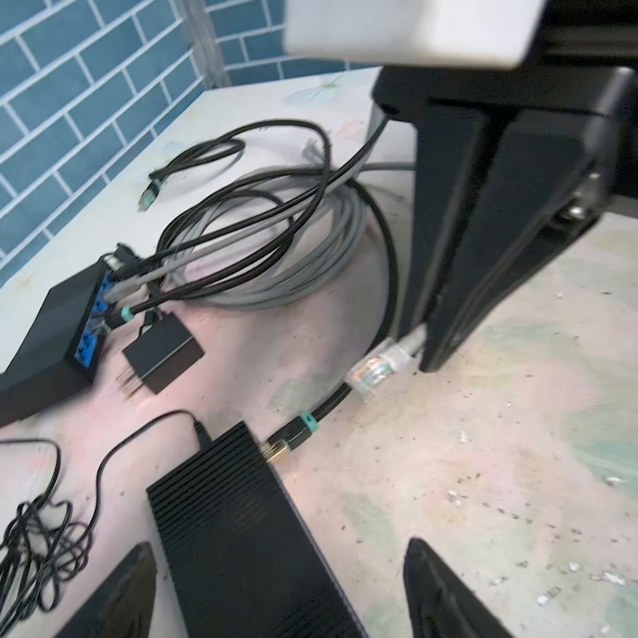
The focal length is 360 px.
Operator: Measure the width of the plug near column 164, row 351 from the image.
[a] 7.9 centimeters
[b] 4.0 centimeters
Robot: b
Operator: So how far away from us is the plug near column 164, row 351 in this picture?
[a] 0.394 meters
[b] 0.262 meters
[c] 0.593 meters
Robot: b
